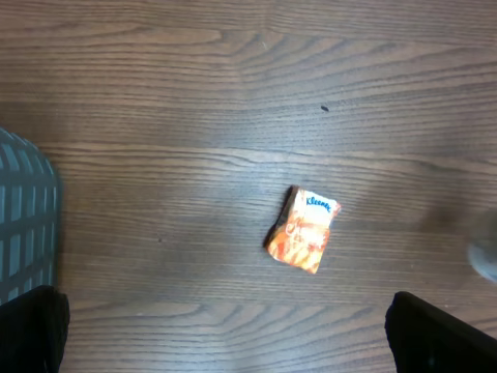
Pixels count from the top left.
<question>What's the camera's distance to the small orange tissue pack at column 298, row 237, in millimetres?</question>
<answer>324 mm</answer>
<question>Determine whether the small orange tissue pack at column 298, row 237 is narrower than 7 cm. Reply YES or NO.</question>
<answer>YES</answer>
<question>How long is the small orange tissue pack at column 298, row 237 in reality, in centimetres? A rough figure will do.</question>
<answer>7 cm</answer>
